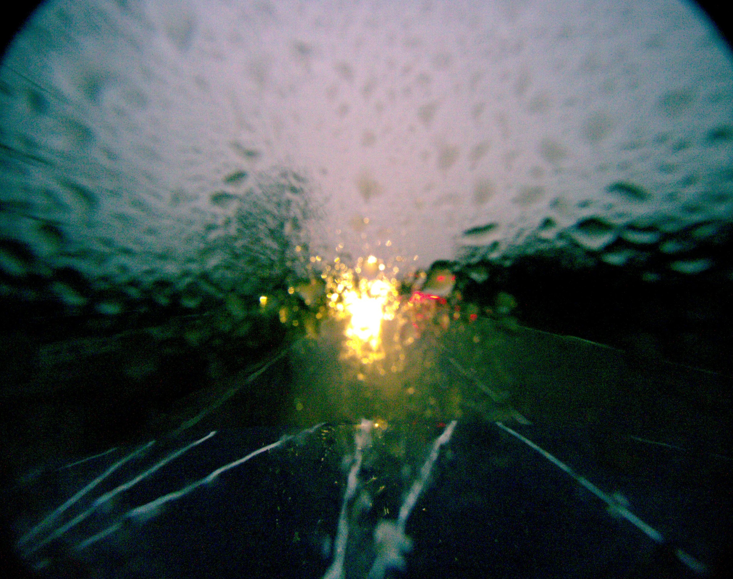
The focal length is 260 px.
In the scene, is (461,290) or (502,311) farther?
(461,290)

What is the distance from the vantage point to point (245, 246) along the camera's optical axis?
15365mm

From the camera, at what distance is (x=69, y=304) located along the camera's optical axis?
1664 cm

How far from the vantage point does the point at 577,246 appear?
1293 cm

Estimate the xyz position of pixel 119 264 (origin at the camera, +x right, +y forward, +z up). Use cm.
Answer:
(-651, 673, 73)

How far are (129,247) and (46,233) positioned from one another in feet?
6.75

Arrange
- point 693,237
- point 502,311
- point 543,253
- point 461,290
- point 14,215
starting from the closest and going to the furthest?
1. point 14,215
2. point 693,237
3. point 543,253
4. point 502,311
5. point 461,290

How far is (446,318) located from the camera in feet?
45.2

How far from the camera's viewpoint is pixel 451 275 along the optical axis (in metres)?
34.2

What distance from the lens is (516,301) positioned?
16849mm

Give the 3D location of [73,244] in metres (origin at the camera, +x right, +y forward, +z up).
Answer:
(-6.41, 5.61, 1.03)

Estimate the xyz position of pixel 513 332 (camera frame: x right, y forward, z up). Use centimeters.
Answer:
(520, 922, -144)

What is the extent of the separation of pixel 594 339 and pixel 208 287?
13457 millimetres

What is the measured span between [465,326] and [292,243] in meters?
12.1

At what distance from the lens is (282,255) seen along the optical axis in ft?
58.3

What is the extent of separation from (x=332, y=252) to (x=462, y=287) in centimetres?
4789

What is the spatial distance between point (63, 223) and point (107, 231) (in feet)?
2.53

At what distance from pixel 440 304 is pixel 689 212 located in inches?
397

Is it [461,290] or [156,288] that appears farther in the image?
[461,290]

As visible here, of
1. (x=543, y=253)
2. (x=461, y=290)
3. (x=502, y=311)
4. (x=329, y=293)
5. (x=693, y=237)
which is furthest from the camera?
(x=329, y=293)

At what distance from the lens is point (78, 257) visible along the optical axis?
18.8ft

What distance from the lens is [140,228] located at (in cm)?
748
